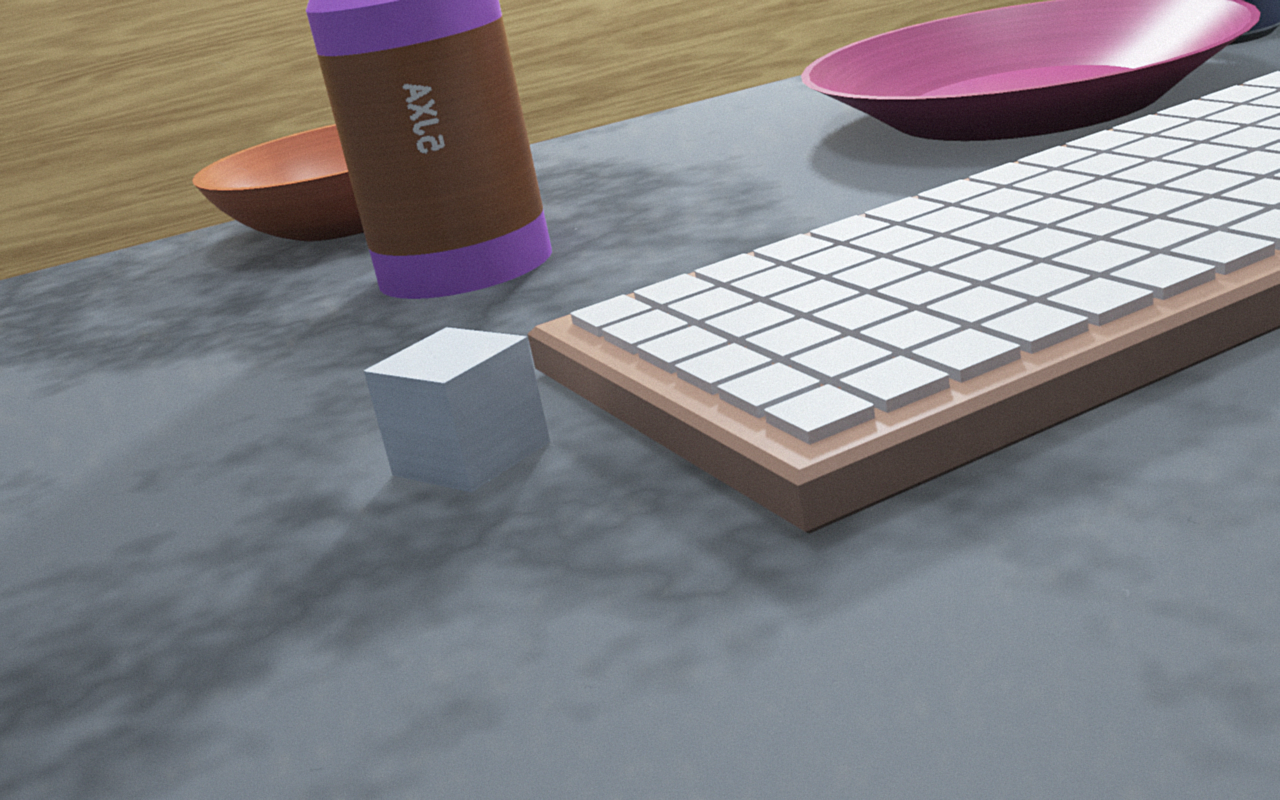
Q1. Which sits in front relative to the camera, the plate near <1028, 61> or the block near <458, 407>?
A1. The block.

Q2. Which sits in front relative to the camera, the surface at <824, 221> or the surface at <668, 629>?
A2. The surface at <668, 629>.

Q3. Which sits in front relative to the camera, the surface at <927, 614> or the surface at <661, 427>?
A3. The surface at <927, 614>.

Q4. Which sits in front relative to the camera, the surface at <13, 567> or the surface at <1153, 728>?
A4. The surface at <1153, 728>.

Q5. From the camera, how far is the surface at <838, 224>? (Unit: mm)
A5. 405 millimetres.

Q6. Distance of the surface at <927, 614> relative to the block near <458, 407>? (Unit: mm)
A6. 121 millimetres.

